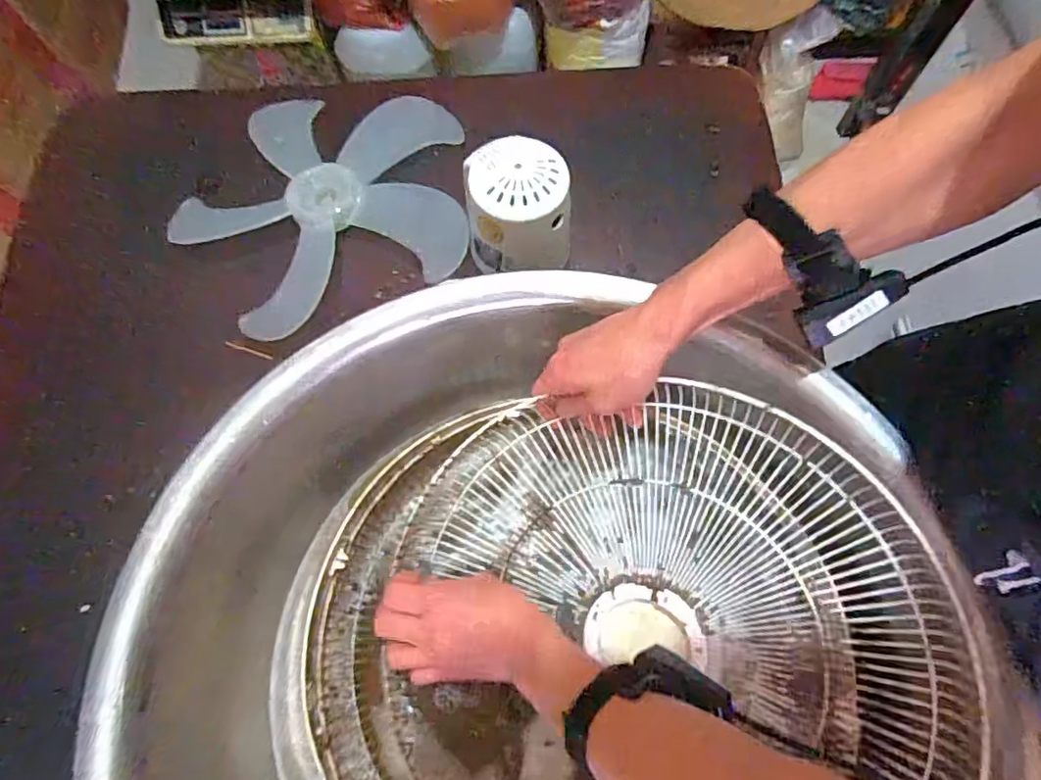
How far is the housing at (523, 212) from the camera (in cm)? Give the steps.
Endpoints: (517, 135), (517, 271)
Real span ≈ 14.9 cm
Span in the image = 271 - 135 = 136 px
Focal length ≈ 590 px
Depth = focal length * real span / span in the image = 590 * 14.9 / 136 = 64.6 cm
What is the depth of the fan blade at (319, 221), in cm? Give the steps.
Endpoints: (166, 229), (469, 229)
Real span ≈ 37.2 cm
Span in the image = 469 - 166 = 303 px
Depth = focal length * real span / span in the image = 590 * 37.2 / 303 = 72.4 cm
